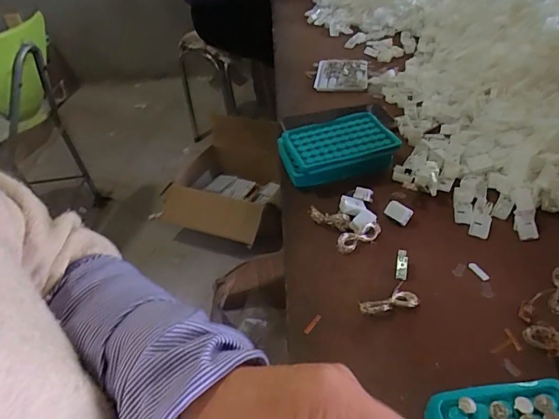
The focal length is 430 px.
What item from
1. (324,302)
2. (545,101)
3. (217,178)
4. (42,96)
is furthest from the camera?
(217,178)

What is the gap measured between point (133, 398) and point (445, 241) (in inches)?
13.37

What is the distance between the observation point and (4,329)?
0.22 meters

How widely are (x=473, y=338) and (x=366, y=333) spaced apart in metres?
0.09

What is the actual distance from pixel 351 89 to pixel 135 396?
667 millimetres

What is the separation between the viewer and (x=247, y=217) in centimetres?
142.0

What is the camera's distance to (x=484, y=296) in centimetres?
38.9

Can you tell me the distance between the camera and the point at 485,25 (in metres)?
0.75

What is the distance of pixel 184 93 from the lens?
96.52 inches

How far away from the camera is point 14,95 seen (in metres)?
1.36

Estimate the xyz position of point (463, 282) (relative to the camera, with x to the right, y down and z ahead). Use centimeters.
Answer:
(18.1, 7.2, 40.7)

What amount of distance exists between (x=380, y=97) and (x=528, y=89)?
235 millimetres

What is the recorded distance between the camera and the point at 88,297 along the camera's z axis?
1.052 feet

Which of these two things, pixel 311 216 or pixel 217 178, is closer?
pixel 311 216

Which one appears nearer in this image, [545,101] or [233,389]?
[233,389]

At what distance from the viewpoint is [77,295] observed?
12.78 inches

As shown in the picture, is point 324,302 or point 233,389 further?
point 324,302

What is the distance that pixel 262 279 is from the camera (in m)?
1.08

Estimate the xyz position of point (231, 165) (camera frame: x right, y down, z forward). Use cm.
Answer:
(-19.7, -18.2, 177.8)

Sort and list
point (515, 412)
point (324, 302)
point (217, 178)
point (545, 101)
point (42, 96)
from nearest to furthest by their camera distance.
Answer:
point (515, 412) → point (324, 302) → point (545, 101) → point (42, 96) → point (217, 178)

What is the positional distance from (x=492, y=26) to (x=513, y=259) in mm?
519

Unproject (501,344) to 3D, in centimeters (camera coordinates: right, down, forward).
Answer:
(18.9, 11.5, 34.9)

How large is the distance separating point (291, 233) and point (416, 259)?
0.14 metres
